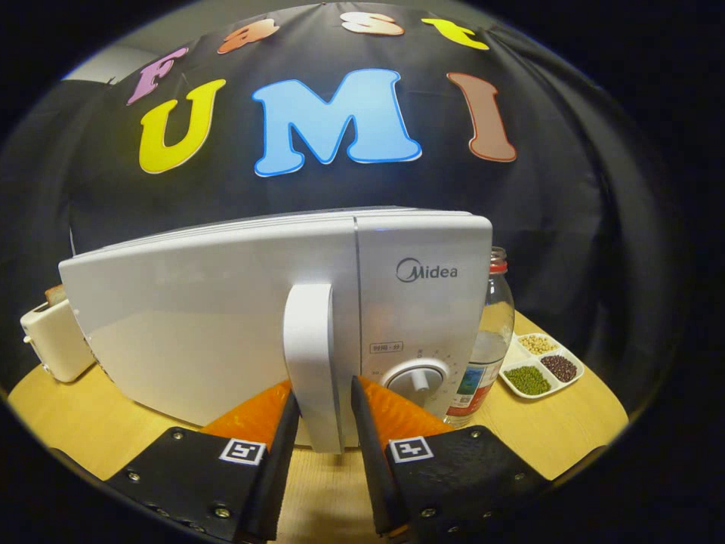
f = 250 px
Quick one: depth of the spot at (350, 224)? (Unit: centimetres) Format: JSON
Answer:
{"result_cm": 11}
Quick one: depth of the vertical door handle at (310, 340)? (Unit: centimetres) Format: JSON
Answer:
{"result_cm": 10}
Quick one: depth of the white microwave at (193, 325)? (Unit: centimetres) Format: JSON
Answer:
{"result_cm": 12}
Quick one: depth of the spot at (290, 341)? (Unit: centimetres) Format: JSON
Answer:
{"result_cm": 10}
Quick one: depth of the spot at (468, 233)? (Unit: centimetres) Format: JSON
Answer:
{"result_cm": 11}
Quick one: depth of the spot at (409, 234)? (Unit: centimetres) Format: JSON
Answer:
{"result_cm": 11}
